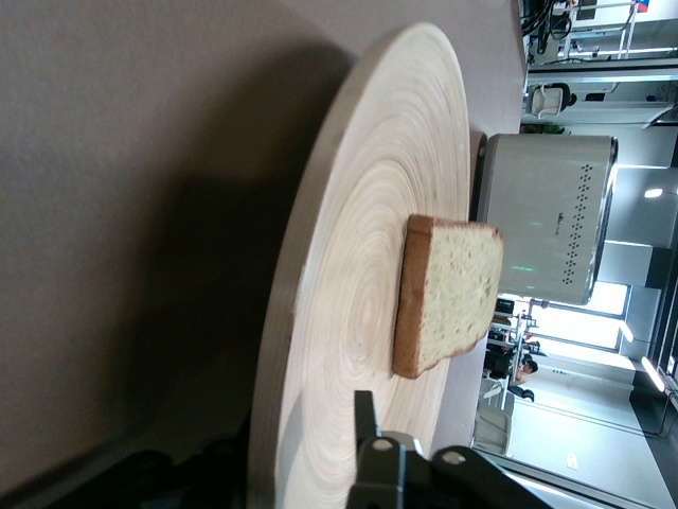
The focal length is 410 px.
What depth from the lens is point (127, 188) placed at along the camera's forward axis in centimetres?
10.7

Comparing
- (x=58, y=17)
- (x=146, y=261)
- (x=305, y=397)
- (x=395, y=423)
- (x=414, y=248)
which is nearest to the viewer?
(x=58, y=17)

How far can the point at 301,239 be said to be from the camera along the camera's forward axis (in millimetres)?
112

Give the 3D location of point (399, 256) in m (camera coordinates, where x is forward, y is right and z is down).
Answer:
(0.278, 0.039, -0.002)

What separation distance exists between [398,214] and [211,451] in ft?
0.59

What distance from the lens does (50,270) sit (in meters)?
0.09

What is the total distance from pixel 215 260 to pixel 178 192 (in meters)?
0.03

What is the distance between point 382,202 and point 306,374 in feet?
0.35

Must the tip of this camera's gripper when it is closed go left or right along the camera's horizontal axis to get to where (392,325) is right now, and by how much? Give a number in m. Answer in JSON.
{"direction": "right", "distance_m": 0.046}

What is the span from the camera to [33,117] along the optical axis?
0.09m

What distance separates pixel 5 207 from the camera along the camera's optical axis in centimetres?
8.4

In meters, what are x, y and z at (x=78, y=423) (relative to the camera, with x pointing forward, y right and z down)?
(0.104, -0.067, 0.042)

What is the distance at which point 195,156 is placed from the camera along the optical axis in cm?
12.6

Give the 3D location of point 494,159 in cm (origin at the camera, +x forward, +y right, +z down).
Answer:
(58.4, 21.7, -14.2)

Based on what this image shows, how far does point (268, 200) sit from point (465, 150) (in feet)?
0.69

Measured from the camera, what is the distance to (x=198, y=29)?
0.12 meters

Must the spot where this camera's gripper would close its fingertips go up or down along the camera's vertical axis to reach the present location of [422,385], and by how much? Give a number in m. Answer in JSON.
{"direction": "down", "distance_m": 0.046}

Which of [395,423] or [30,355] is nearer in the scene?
[30,355]

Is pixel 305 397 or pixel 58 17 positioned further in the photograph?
pixel 305 397

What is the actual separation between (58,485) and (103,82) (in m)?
0.10

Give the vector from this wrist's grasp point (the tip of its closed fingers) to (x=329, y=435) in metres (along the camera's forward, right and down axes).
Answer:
(0.044, 0.004, 0.028)

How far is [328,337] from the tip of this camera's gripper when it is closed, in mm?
39

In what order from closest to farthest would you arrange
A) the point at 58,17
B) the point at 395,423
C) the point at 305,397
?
the point at 58,17
the point at 305,397
the point at 395,423

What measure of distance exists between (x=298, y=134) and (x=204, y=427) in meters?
0.12

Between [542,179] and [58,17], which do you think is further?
[542,179]

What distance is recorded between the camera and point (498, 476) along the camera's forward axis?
0.331 feet

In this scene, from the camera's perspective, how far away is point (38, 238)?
9.0 cm
